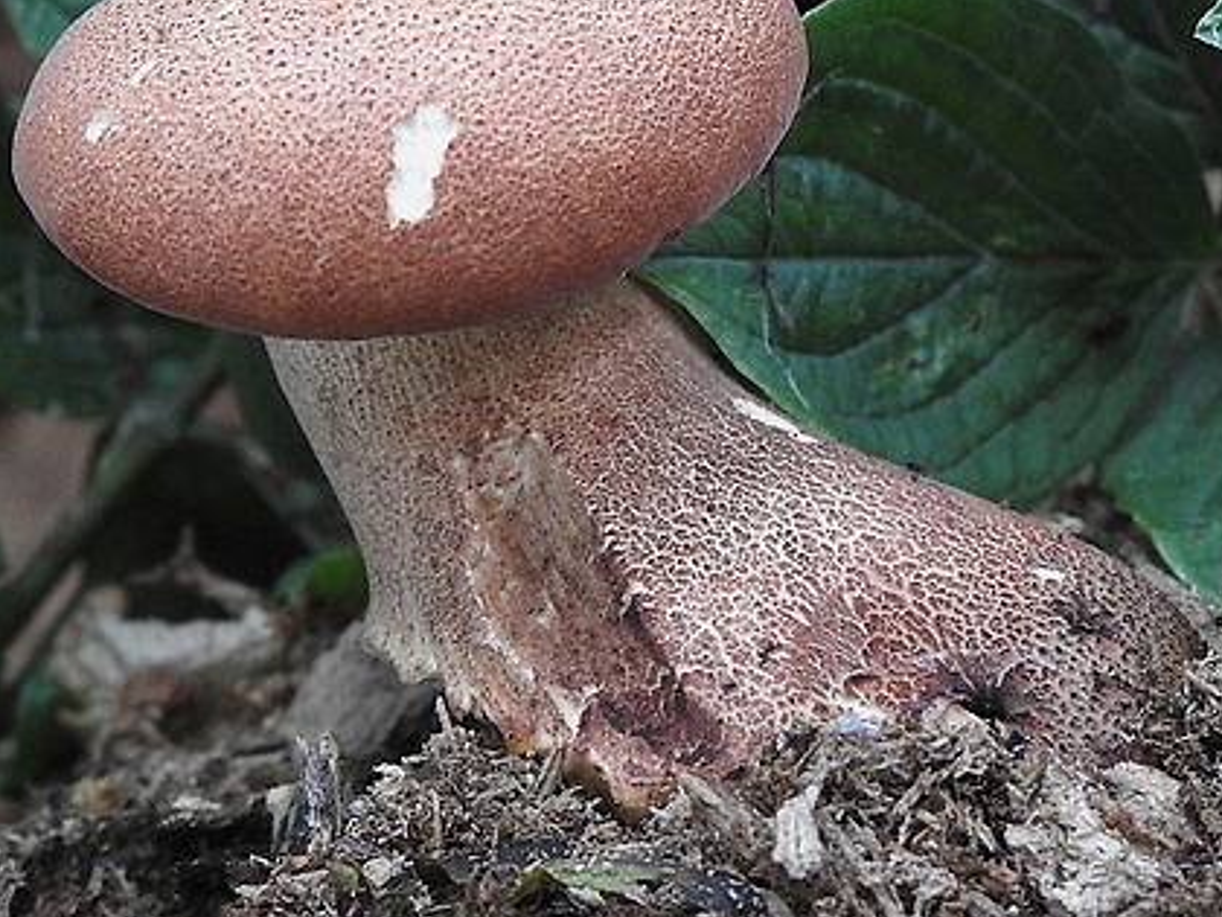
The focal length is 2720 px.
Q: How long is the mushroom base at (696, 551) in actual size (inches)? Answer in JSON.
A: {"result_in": 3.6}
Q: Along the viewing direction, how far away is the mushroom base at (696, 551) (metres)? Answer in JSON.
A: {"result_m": 0.281}
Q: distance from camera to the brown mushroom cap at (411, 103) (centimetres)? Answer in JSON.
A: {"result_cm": 25.1}
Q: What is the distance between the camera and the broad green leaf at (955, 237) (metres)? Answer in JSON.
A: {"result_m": 0.314}
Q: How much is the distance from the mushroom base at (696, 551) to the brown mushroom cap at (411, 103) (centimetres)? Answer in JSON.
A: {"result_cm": 5.9}
